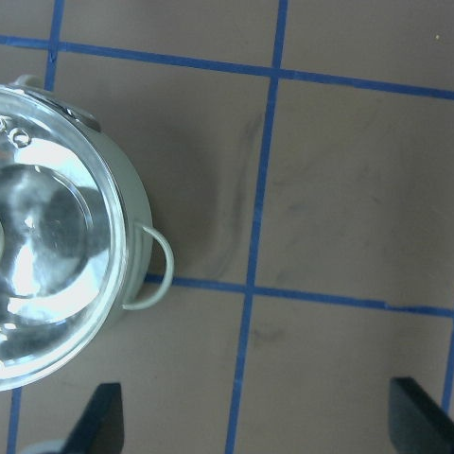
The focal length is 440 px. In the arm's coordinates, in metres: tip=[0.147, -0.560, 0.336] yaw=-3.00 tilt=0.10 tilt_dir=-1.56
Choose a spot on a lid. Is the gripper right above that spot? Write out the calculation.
Lid: at (21, 255)
Spot straight below the gripper: (228, 279)
Error right in the image ≈ -0.178 m
Error up in the image ≈ 0.038 m
Image right, in the arm's axes = (cos(yaw), sin(yaw)) = (cos(-3.00), sin(-3.00)) = (-0.990, -0.141)
Image up, in the arm's axes = (-sin(yaw), cos(yaw)) = (0.141, -0.990)
Move = error right * image right + error up * image up = -0.178 * (-0.990, -0.141) + 0.038 * (0.141, -0.990) = (0.182, -0.013) m
New position = tip + move = (0.147, -0.560) + (0.182, -0.013) = (0.329, -0.573) m
Distance to move = sqrt(0.182^2 + (-0.013)^2) = 0.182 m
Lined up (within 0.02 m)? 0.182 >= 0.02, so no
